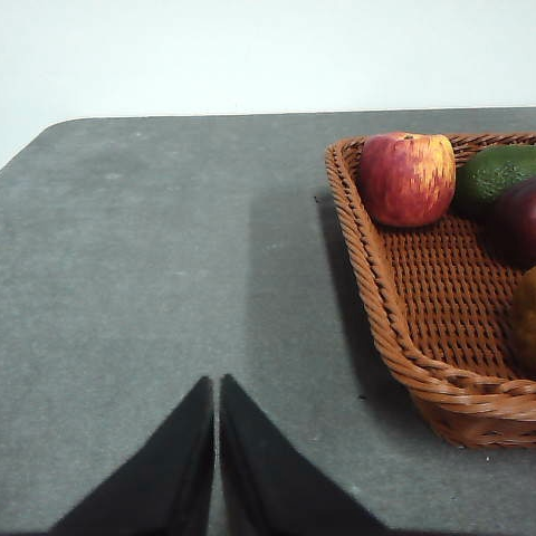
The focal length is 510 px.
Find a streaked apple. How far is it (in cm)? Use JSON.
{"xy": [407, 178], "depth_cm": 35.8}
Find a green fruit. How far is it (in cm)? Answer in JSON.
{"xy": [505, 170], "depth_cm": 36.7}
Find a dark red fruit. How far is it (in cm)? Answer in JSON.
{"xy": [535, 219], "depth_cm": 31.6}
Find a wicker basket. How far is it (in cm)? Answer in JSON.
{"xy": [388, 324], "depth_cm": 22.7}
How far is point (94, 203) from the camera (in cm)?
48.2
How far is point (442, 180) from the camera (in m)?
0.359
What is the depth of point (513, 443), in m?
0.225
